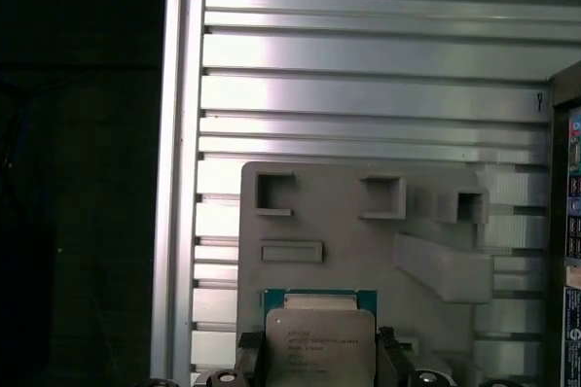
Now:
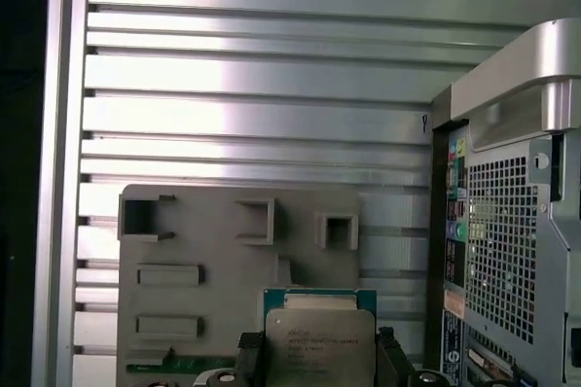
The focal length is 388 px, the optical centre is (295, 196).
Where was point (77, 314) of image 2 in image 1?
[195, 291]
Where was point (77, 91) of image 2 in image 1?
[195, 70]
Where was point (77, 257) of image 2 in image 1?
[195, 233]
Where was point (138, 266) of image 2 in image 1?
[262, 242]
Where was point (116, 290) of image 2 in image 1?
[234, 267]
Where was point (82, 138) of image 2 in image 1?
[199, 116]
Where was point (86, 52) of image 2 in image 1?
[203, 32]
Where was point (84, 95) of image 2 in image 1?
[201, 74]
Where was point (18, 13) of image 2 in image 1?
[66, 9]
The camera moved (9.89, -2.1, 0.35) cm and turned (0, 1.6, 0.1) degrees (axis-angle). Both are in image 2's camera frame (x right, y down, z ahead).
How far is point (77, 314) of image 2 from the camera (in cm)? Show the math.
Match in image 1: (195, 291)
Lens distortion: small
With the camera's turn undone = (195, 291) rotated by (0, -1.6, -0.1) degrees = (184, 292)
Shift in x = 184 - 77 = 107 px
Pixels from centre = 184 - 295 = -111 px
Depth = (focal length * move right - pixels from centre * move ahead) / shift = (388 * 9.89 - (-111) * 0.35) / 107 = (3837.32 - (-38.85)) / 107 = 3876.17 / 107 = 36.2 cm
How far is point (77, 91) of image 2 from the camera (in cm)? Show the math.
Match in image 1: (195, 70)
Lens distortion: small
With the camera's turn undone = (195, 70) rotated by (0, -1.6, -0.1) degrees = (183, 69)
Shift in x = 183 - 77 = 106 px
Pixels from centre = 183 - 295 = -112 px
Depth = (focal length * move right - pixels from centre * move ahead) / shift = (388 * 9.89 - (-112) * 0.35) / 106 = (3837.32 - (-39.2)) / 106 = 3876.52 / 106 = 36.6 cm
